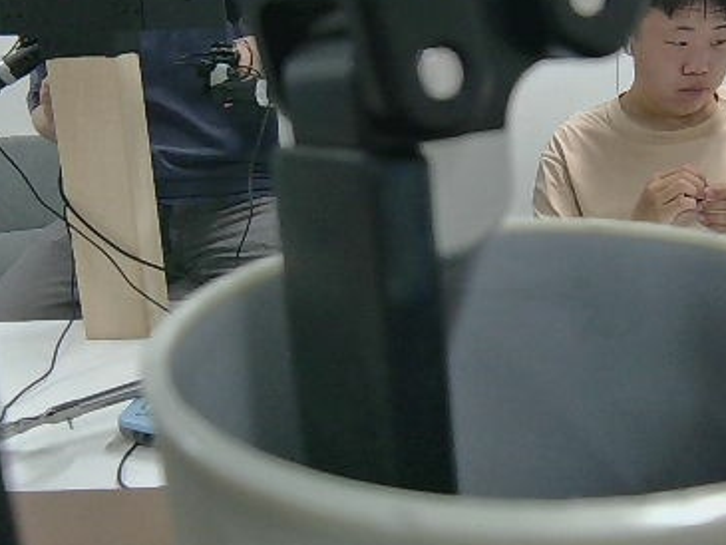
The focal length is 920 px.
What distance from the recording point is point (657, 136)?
1.53 m

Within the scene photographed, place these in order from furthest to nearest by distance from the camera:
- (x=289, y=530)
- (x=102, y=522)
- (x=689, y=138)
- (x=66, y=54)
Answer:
1. (x=689, y=138)
2. (x=66, y=54)
3. (x=102, y=522)
4. (x=289, y=530)

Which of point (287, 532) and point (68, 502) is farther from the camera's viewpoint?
point (68, 502)

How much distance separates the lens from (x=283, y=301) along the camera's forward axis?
0.12 metres

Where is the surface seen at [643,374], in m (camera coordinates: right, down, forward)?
(0.043, 0.016, 0.138)

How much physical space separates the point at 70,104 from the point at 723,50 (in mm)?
967

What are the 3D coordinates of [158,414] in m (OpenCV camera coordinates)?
(-0.020, 0.014, 0.094)

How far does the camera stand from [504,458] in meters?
0.15

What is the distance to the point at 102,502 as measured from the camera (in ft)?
2.32

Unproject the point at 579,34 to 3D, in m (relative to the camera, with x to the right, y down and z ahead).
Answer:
(0.028, -0.031, 0.117)

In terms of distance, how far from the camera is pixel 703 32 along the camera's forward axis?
1346mm

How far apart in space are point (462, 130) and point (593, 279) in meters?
0.04

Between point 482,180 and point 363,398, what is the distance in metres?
0.03

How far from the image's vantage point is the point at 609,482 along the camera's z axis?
0.469 ft

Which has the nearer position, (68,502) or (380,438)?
(380,438)

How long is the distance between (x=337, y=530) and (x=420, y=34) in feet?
0.18

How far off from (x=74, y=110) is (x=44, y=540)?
736mm

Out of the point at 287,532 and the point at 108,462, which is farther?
the point at 108,462

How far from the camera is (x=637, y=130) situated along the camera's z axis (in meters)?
1.54

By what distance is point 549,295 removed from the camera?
0.14 m

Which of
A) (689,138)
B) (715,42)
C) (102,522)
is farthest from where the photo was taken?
(689,138)

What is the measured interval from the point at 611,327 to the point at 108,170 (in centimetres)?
121.7

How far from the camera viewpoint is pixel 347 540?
75 mm
